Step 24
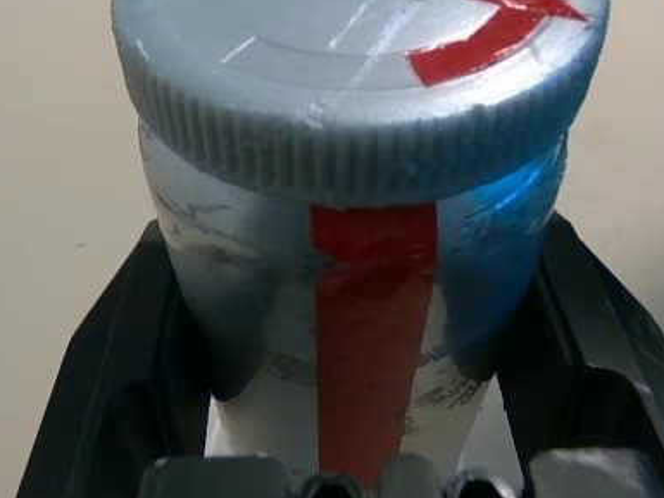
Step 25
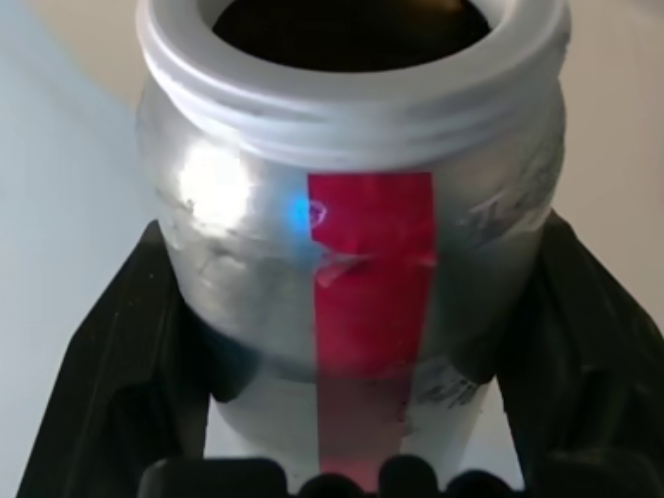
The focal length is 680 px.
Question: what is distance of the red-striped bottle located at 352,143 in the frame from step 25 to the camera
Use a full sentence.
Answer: In camera coordinates, the red-striped bottle located at 352,143 in the frame from step 25 has a depth of 2.5 in.

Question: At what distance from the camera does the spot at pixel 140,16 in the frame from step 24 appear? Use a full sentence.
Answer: The camera's distance to the spot at pixel 140,16 in the frame from step 24 comes out to 2.5 in.

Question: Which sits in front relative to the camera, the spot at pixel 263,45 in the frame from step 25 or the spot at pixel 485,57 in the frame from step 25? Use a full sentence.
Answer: Of the spot at pixel 485,57 in the frame from step 25 and the spot at pixel 263,45 in the frame from step 25, the one nearer the lens is the spot at pixel 485,57 in the frame from step 25.

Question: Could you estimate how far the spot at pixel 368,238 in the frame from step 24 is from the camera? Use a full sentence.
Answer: The range from the camera to the spot at pixel 368,238 in the frame from step 24 is 2.6 in.

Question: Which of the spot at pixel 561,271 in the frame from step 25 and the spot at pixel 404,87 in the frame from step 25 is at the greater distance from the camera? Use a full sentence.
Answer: Comparing the spot at pixel 404,87 in the frame from step 25 and the spot at pixel 561,271 in the frame from step 25, the more distant object is the spot at pixel 561,271 in the frame from step 25.

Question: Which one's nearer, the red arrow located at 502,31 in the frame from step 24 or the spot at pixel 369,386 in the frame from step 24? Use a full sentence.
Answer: In the comparison between the red arrow located at 502,31 in the frame from step 24 and the spot at pixel 369,386 in the frame from step 24, the closer to the camera is the red arrow located at 502,31 in the frame from step 24.

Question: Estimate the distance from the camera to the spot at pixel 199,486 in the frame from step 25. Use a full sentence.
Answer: The spot at pixel 199,486 in the frame from step 25 appears at a camera distance of 2.6 in.

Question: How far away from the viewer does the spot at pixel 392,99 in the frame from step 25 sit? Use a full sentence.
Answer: Along the camera's viewing axis, the spot at pixel 392,99 in the frame from step 25 is 2.5 in out.

